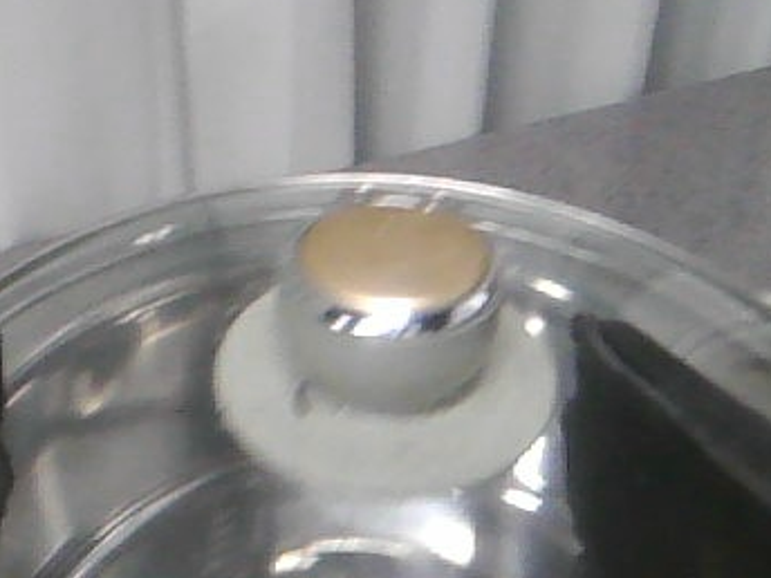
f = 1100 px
The distance separating the lid knob at pixel (388, 296) from the fingertips is 8.5 cm.
